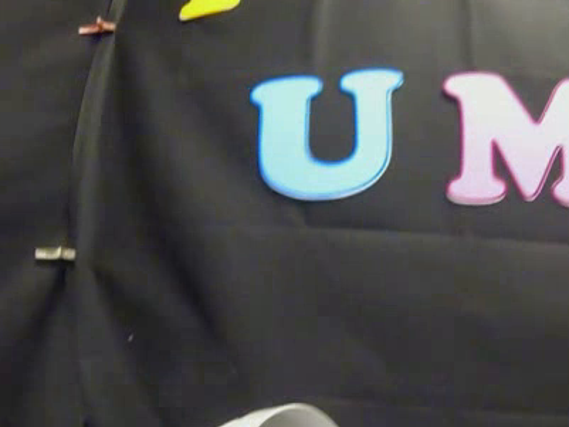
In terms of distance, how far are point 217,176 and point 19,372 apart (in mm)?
765

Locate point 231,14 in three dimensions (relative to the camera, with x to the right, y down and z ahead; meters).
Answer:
(-0.175, -0.689, 1.275)

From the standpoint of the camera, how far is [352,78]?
1048 millimetres

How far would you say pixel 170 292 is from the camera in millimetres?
1100

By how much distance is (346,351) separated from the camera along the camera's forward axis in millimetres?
901

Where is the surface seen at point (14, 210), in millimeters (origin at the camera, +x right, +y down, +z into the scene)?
(-708, -45, 1081)

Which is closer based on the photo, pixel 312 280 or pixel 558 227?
pixel 558 227

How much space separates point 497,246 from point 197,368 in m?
0.747

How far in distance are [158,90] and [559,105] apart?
3.372 ft

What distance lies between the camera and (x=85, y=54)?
1.390 metres

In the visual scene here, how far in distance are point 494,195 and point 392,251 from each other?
0.243 metres

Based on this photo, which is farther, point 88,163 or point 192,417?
point 88,163

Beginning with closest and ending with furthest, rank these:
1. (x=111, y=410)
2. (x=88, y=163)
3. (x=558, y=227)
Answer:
(x=558, y=227), (x=111, y=410), (x=88, y=163)

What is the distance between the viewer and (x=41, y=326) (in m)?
1.080

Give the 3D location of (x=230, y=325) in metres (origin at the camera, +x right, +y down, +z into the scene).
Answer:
(-0.125, 0.281, 1.005)

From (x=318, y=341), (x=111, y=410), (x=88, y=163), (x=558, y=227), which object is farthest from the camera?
(x=88, y=163)

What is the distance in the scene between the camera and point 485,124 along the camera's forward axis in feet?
2.941

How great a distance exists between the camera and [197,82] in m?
1.232

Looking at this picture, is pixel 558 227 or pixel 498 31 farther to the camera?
pixel 498 31

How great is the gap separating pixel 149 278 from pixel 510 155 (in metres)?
0.890

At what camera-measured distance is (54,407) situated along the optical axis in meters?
1.047

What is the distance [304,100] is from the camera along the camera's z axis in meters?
1.077

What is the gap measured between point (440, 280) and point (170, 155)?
0.741m
